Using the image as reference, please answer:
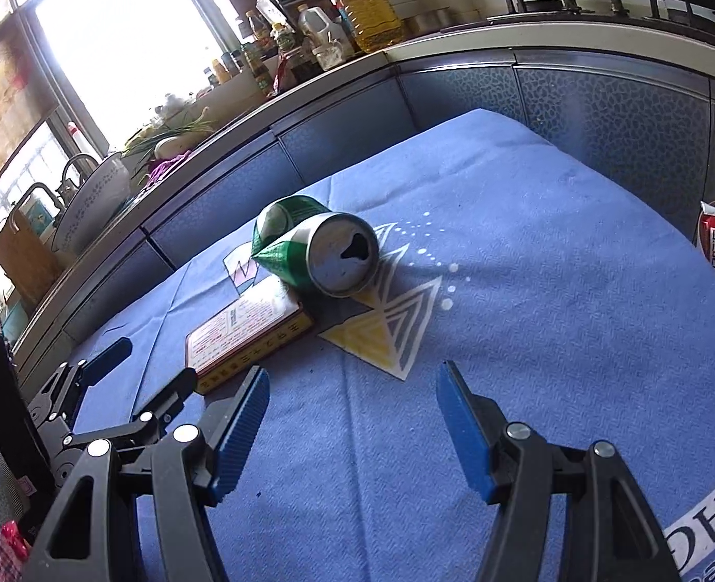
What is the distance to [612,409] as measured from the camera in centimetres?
10.9

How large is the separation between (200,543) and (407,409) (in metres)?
0.138

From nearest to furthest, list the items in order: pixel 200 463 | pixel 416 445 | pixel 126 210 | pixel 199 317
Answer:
pixel 200 463 → pixel 416 445 → pixel 199 317 → pixel 126 210

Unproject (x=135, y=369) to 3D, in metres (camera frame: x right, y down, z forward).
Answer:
(-0.282, 0.100, 0.321)

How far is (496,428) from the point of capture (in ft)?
0.252

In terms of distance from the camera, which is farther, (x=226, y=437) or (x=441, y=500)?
(x=441, y=500)

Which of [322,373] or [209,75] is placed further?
[209,75]

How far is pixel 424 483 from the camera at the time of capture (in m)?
0.133

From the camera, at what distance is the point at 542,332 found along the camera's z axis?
148 mm

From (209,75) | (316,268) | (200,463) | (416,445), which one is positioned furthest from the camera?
(209,75)

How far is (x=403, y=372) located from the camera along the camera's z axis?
0.181 meters

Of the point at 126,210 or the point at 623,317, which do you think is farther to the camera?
the point at 126,210

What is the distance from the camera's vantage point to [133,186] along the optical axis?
30.41 inches

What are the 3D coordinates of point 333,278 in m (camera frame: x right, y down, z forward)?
(-0.016, -0.008, 0.205)

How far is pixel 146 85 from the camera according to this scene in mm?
856

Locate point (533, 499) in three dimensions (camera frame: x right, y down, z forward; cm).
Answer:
(3.8, 4.5, 5.0)

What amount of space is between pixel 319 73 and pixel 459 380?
1108mm

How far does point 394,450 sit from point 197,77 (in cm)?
136.2

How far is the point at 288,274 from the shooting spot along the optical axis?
0.670 ft

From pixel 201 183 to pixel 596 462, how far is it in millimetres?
765

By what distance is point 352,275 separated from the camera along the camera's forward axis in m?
0.213

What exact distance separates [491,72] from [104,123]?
4.594 ft

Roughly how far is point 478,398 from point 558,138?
59.9 cm
